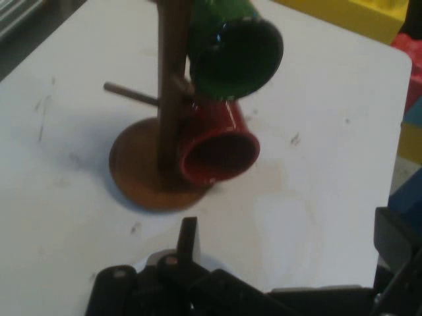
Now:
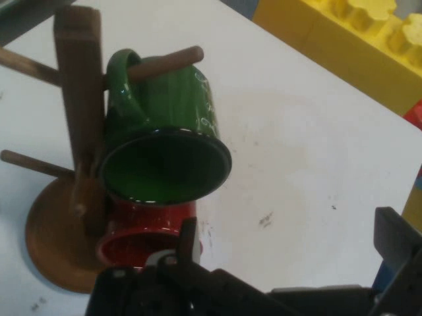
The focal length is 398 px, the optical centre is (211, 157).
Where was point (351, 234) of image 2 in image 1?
[365, 138]
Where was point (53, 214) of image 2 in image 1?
[127, 158]
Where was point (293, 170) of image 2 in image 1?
[306, 99]
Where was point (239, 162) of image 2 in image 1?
[260, 100]
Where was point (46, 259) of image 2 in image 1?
[132, 191]
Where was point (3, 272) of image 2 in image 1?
[99, 208]
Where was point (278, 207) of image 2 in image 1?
[302, 128]
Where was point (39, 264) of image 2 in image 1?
[128, 196]
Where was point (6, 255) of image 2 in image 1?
[97, 196]
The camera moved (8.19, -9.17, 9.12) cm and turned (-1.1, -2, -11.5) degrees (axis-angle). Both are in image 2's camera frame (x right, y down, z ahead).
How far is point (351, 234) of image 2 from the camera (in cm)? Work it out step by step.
Same point in image 1: (365, 138)
Lens distortion: small
Corrected for the turn = (365, 138) rotated by (1.1, 2, 11.5) degrees = (383, 163)
Parallax in y = 163 - 234 = -71 px
Pixels from centre = 163 - 157 = 6 px
Depth = (focal length × move down - pixels from centre × move ahead) / parallax = (398 × (-9.17) - 6 × 9.12) / (-71) = (-3649.66 - 54.72) / (-71) = -3704.38 / (-71) = 52.2 cm
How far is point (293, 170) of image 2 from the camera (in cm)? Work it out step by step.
Same point in image 1: (306, 99)
Lens distortion: small
Corrected for the turn = (306, 99) rotated by (1.1, 2, 11.5) degrees = (332, 112)
Parallax in y = 112 - 170 = -58 px
Pixels from centre = 112 - 157 = -45 px
Depth = (focal length × move down - pixels from centre × move ahead) / parallax = (398 × (-9.17) - (-45) × 9.12) / (-58) = (-3649.66 - (-410.4)) / (-58) = -3239.26 / (-58) = 55.8 cm
